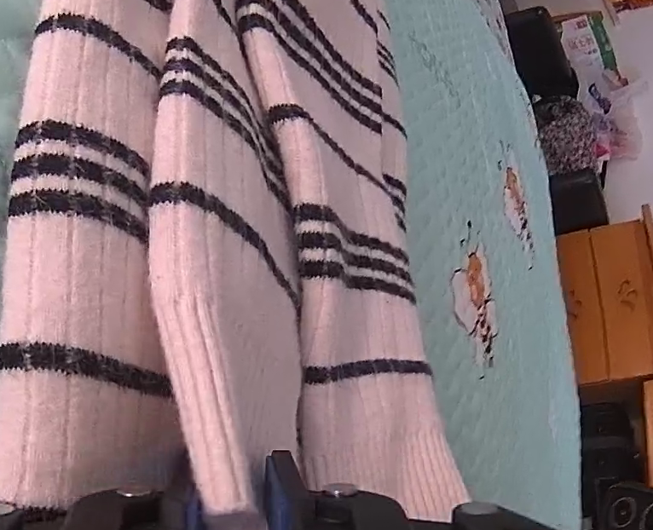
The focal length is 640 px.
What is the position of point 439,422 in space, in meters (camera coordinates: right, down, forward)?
(0.048, 0.064, 0.256)

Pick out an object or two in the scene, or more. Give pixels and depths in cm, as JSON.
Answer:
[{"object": "ribbed cuff", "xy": [225, 441], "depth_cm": 13.5}]

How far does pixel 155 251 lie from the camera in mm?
146

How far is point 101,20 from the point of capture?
155mm

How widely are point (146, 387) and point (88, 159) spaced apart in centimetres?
5.4

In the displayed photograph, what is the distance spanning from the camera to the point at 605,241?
5.183ft

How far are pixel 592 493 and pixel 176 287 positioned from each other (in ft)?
5.436

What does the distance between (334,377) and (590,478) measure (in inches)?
61.85

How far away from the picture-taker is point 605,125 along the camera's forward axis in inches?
82.69

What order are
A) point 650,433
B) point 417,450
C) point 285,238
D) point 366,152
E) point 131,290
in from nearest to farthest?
point 131,290
point 285,238
point 417,450
point 366,152
point 650,433

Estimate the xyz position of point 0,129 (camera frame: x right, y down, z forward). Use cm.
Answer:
(-7.7, -3.4, 13.6)

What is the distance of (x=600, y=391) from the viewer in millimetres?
1539

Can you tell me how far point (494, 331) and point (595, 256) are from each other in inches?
46.95

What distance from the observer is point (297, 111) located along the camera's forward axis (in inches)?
8.53

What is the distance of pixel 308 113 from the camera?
0.221 meters

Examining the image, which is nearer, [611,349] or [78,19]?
[78,19]

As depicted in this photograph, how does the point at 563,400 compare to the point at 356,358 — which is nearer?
the point at 356,358

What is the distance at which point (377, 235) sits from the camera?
10.36 inches
